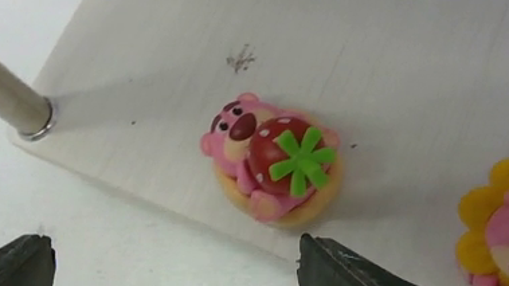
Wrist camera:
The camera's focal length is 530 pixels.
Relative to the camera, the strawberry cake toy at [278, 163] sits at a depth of 19 cm.
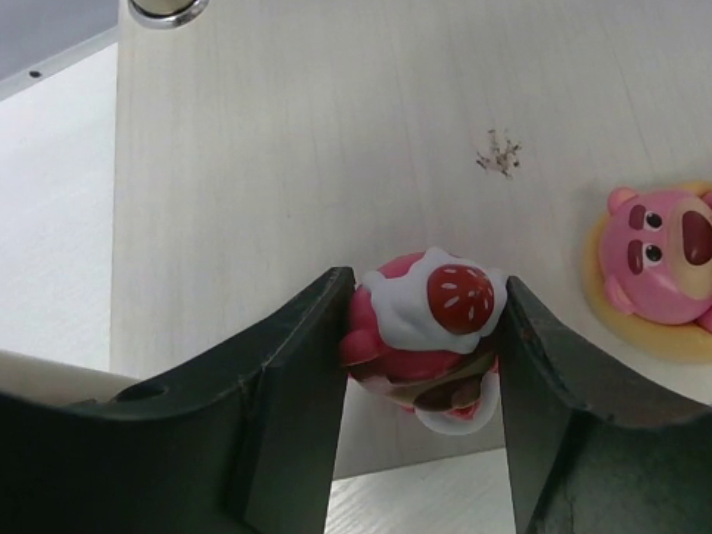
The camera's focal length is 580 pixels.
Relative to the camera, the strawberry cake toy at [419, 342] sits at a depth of 12 cm.
